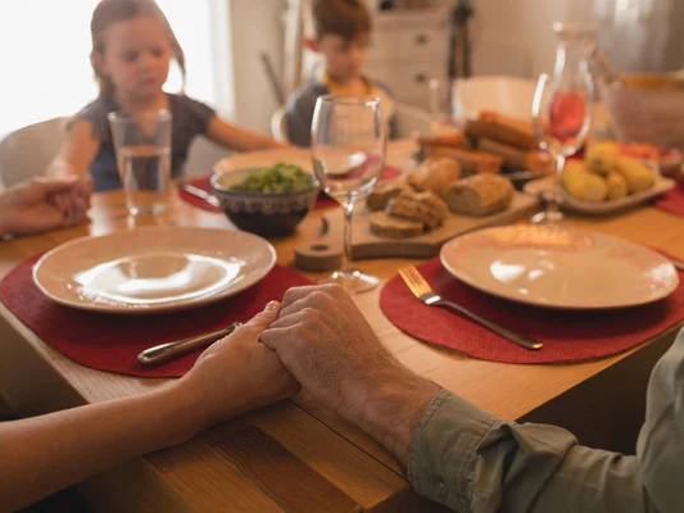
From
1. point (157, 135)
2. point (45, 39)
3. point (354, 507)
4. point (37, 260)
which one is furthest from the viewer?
point (45, 39)

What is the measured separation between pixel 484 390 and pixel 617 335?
23 cm

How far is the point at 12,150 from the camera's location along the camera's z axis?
1.76 metres

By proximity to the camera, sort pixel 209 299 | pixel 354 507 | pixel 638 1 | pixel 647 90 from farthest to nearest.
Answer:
pixel 638 1
pixel 647 90
pixel 209 299
pixel 354 507

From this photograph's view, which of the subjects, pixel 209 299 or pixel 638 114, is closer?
pixel 209 299

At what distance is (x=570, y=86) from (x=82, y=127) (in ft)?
3.70

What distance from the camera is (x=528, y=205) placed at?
1.37 m

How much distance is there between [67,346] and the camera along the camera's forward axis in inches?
33.5

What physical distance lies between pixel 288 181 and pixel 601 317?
561 mm

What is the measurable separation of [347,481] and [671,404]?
0.28 m

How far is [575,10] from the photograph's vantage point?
375 cm

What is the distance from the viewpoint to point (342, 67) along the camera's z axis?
8.16 feet

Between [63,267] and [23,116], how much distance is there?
2.07 m

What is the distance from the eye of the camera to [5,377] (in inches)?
39.5

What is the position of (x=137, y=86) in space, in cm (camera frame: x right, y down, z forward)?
(-47, -39, 166)

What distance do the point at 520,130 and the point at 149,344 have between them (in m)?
1.00

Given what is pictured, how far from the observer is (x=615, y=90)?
5.62 ft

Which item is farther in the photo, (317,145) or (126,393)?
(317,145)

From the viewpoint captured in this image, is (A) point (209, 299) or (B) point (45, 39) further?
(B) point (45, 39)

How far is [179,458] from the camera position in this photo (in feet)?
2.18

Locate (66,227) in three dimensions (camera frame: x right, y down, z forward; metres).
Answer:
(-0.49, -0.05, 1.30)

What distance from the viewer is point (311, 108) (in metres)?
2.43

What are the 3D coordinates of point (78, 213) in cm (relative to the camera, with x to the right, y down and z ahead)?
(-47, -8, 131)
